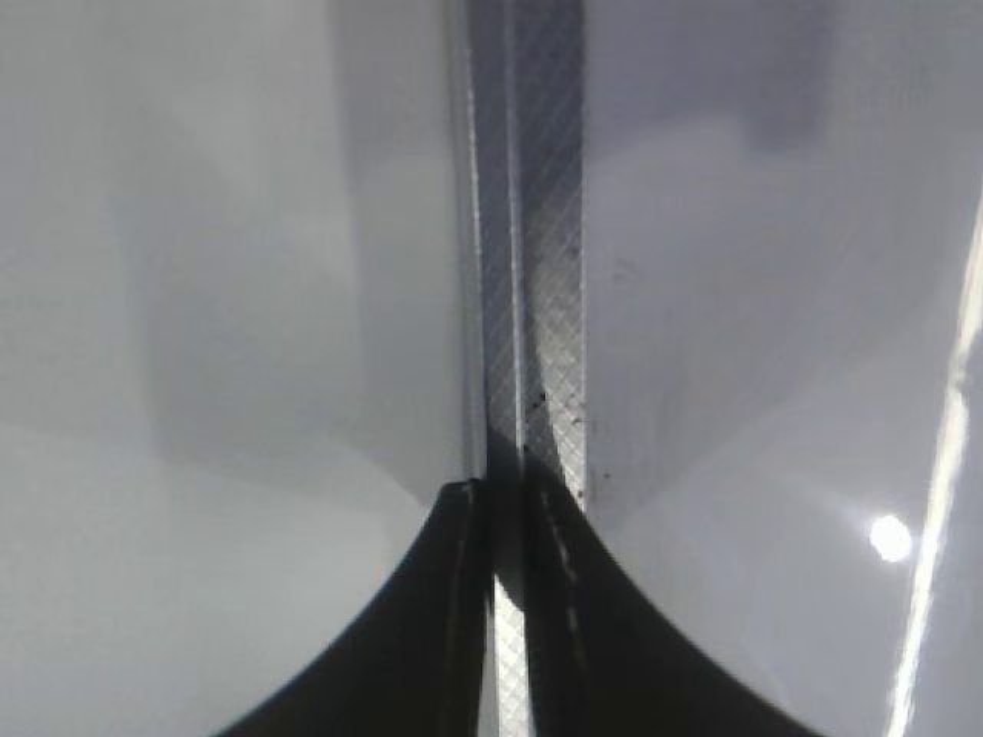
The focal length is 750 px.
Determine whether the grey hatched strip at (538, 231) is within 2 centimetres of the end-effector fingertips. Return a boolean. False
